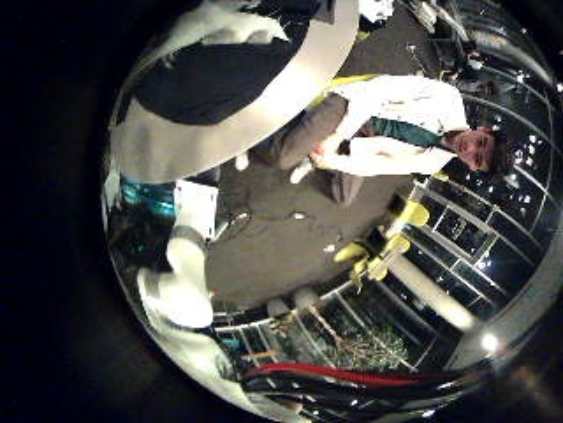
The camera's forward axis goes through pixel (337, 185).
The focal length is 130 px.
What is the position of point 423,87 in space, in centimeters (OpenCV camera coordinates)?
(33.5, -39.0, 38.1)

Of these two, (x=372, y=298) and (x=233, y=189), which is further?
(x=372, y=298)

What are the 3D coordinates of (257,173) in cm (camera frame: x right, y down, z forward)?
(-65.4, -10.4, 97.2)

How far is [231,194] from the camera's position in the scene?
89.6 centimetres

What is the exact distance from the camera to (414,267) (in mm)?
2741

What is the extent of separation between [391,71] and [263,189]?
1907mm

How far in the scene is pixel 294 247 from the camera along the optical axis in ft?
5.260

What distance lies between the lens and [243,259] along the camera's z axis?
1.205 meters

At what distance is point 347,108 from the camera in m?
0.527

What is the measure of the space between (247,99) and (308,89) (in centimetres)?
14.8

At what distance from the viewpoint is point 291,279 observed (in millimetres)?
1891

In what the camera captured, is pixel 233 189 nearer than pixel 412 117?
No

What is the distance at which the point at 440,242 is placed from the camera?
8.262 feet

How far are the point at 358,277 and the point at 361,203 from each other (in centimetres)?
123.2

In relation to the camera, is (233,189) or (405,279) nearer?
(233,189)

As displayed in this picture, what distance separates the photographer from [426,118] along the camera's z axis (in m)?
0.440

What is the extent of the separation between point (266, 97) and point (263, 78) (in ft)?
0.147
